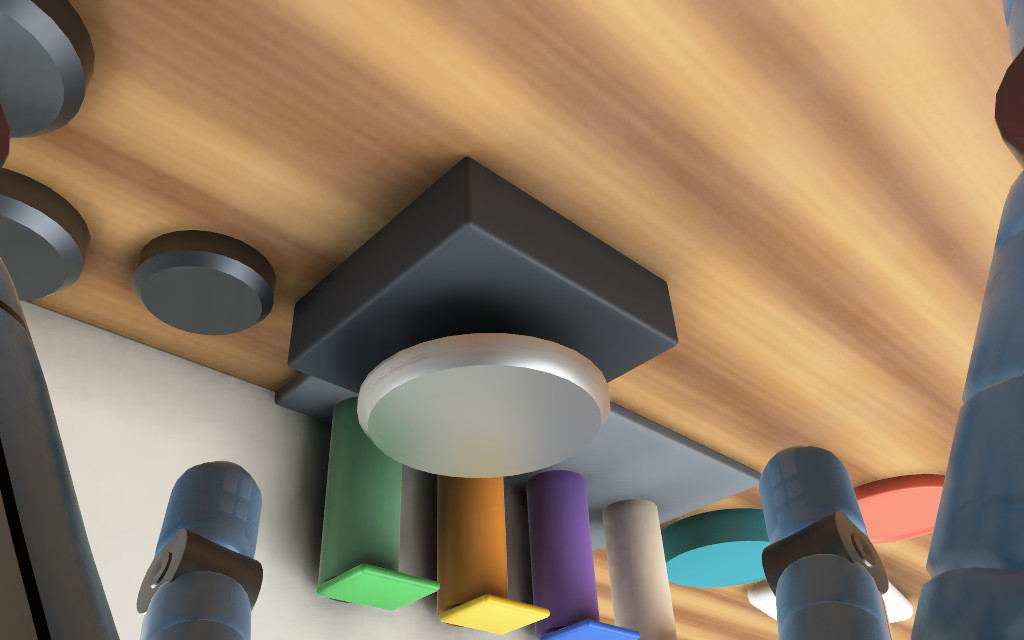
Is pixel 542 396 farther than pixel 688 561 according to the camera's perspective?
No

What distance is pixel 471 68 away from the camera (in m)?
0.260

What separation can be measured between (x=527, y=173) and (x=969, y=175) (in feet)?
0.529

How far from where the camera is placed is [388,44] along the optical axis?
0.825 ft

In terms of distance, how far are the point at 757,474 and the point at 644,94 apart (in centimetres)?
30.0

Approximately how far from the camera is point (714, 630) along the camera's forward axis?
782 millimetres

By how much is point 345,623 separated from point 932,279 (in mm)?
293

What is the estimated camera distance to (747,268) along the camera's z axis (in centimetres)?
34.7

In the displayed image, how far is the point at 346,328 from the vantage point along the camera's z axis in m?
0.313

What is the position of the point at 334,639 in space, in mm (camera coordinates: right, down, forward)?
(-77, 138, 366)

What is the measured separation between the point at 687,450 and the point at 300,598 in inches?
8.48

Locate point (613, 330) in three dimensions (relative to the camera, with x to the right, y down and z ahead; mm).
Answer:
(39, 4, 322)

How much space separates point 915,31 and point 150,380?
0.317 m

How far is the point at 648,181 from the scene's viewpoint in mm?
303

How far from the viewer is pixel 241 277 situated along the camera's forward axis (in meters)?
0.316

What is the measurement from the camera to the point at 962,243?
13.38 inches

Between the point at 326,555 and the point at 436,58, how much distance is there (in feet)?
0.701

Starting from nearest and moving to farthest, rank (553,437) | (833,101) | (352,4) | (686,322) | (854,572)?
(854,572) < (352,4) < (833,101) < (553,437) < (686,322)

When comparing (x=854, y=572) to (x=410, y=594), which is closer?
(x=854, y=572)

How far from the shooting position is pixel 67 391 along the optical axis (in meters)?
0.335

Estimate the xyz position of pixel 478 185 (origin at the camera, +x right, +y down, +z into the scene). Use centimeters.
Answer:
(-1.1, -4.5, 28.3)

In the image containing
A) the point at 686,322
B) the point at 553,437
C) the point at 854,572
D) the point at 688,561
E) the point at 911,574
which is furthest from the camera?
the point at 911,574

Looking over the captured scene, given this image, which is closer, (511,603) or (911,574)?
(511,603)
